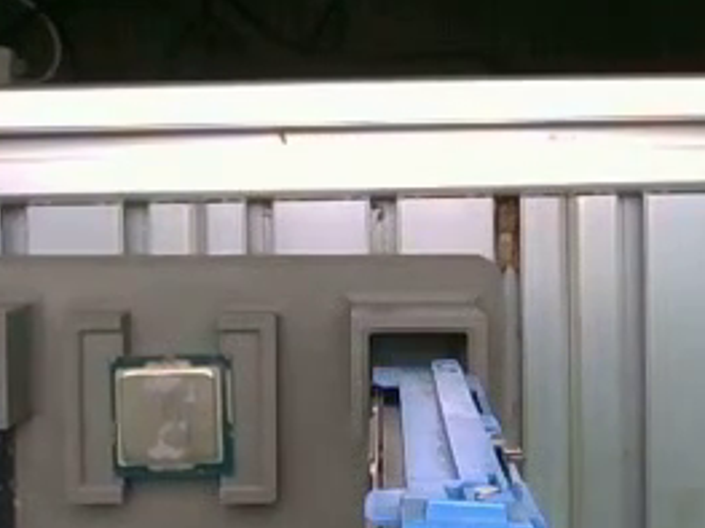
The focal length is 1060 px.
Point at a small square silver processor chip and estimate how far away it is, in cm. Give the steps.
Position in the image: (170, 400)
Endpoints: (171, 357), (171, 475)
Apparent span = 475 - 357 = 118 px
True span: about 3.6 cm
Depth = focal length * true span / apparent span = 1060 * 3.6 / 118 = 32.3 cm
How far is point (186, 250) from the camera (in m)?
0.337
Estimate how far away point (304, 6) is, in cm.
115.9
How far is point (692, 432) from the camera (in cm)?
34.2
